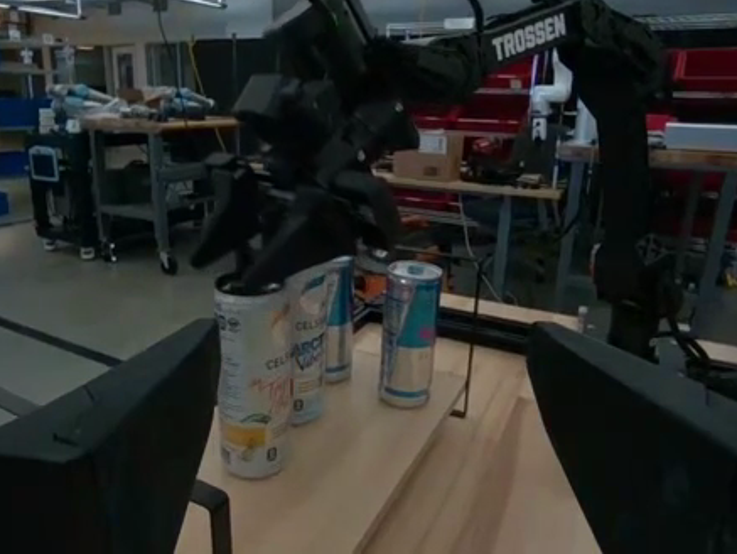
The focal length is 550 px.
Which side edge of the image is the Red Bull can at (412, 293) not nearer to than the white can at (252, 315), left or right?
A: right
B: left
B
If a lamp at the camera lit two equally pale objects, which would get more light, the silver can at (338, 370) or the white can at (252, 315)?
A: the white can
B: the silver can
A
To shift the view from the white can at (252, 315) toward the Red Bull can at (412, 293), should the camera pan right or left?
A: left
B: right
B
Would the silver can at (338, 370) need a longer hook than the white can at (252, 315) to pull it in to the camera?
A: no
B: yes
B
